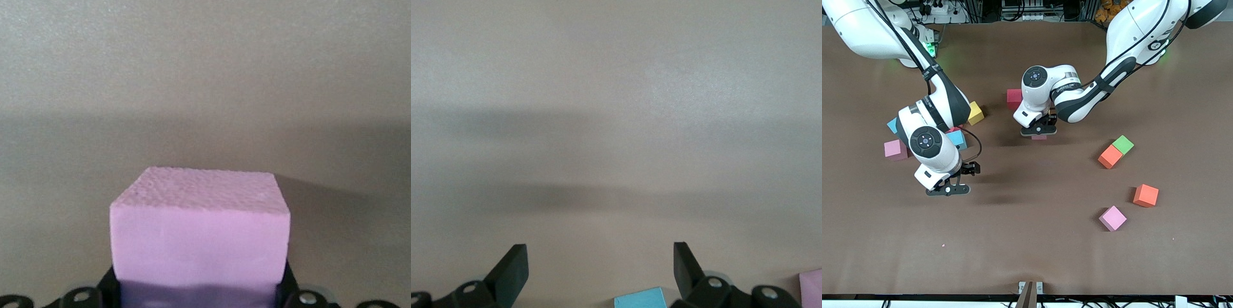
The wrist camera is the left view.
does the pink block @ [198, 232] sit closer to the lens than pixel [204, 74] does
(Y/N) Y
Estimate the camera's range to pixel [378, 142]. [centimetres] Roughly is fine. Roughly 17 centimetres from the viewpoint.
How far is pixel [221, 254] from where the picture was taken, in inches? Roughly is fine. That's 5 inches.
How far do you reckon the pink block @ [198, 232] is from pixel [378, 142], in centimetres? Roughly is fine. I get 10 centimetres.
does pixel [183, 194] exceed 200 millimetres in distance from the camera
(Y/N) N
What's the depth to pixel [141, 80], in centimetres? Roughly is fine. I'd say 17 centimetres.
